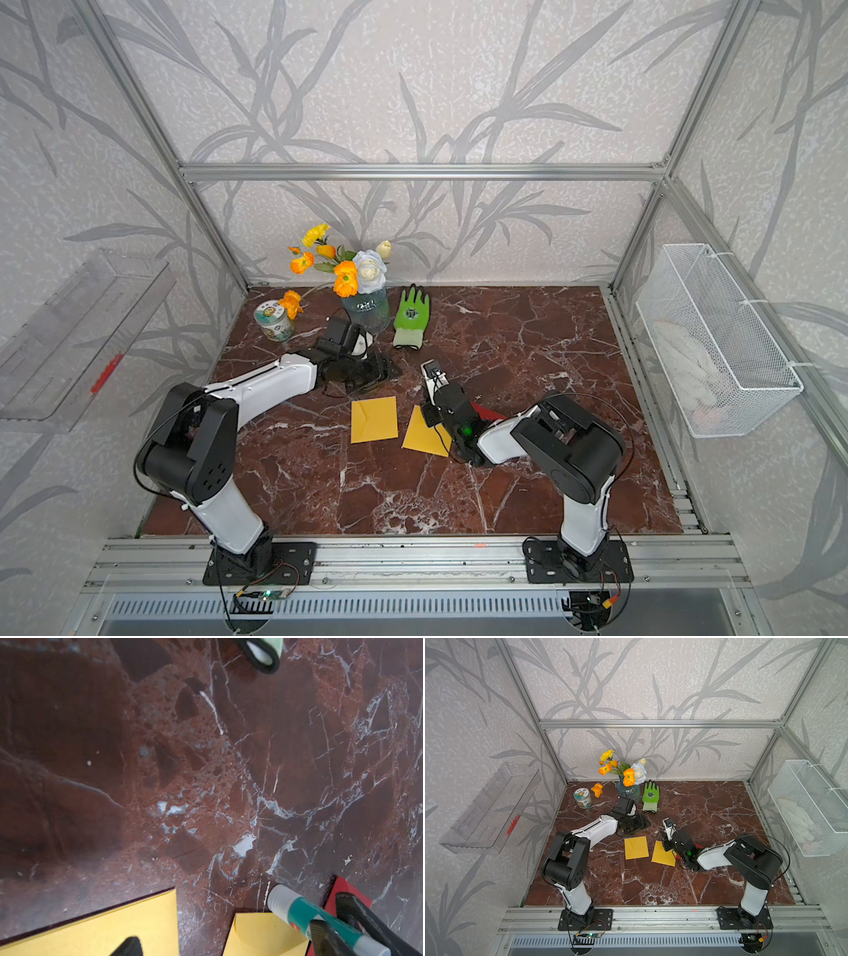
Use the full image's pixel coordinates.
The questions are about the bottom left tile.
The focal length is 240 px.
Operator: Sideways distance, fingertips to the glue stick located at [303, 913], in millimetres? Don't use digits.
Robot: Right fifty-four millimetres
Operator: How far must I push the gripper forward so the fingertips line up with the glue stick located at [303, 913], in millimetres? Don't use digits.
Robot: Sixty-nine millimetres
